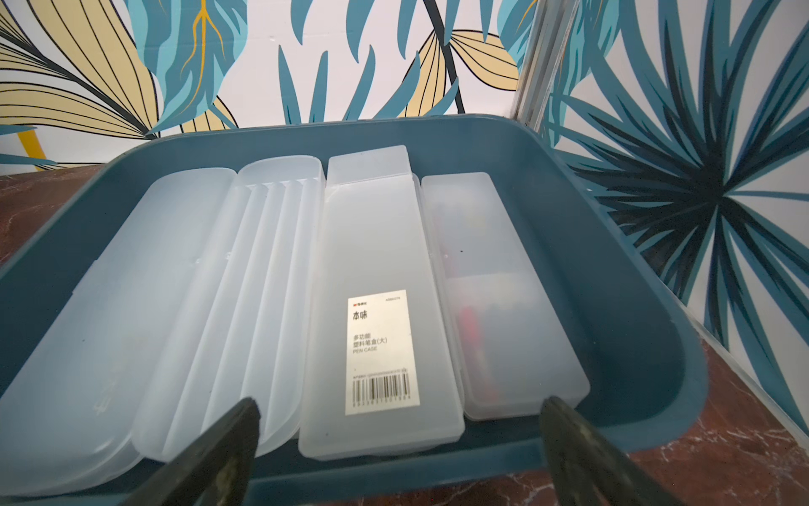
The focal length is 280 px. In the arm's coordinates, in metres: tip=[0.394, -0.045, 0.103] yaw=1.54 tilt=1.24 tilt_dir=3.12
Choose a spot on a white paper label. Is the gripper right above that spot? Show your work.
White paper label: pixel (380, 362)
Going straight down, the gripper lands at: (399, 436)
Error right in the picture ≈ -0.009 m
Error up in the picture ≈ 0.029 m
Picture right, in the arm's axes = (cos(yaw), sin(yaw)) = (cos(1.54), sin(1.54)) = (0.031, 1.000)
Picture up, in the arm's axes = (-sin(yaw), cos(yaw)) = (-1.000, 0.031)
Move = error right · picture right + error up · picture up = -0.009 · (0.031, 1.000) + 0.029 · (-1.000, 0.031) = (-0.029, -0.008) m
New position = tip + move = (0.394, -0.045) + (-0.029, -0.008) = (0.365, -0.053) m
Length of the move = √((-0.029)² + (-0.008)²) = 0.030 m
Lined up (within 0.02 m)? 0.030 ≥ 0.02, so no
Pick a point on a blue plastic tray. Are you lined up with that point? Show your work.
Blue plastic tray: pixel (630, 331)
Going straight down, the gripper lands at: (399, 436)
Error right in the picture ≈ 0.122 m
Error up in the picture ≈ 0.047 m
Picture right, in the arm's axes = (cos(yaw), sin(yaw)) = (cos(1.54), sin(1.54)) = (0.031, 1.000)
Picture up, in the arm's axes = (-sin(yaw), cos(yaw)) = (-1.000, 0.031)
Move = error right · picture right + error up · picture up = 0.122 · (0.031, 1.000) + 0.047 · (-1.000, 0.031) = (-0.043, 0.123) m
New position = tip + move = (0.394, -0.045) + (-0.043, 0.123) = (0.351, 0.078) m
Length of the move = √((-0.043)² + 0.123²) = 0.130 m
Lined up (within 0.02 m)? 0.130 ≥ 0.02, so no
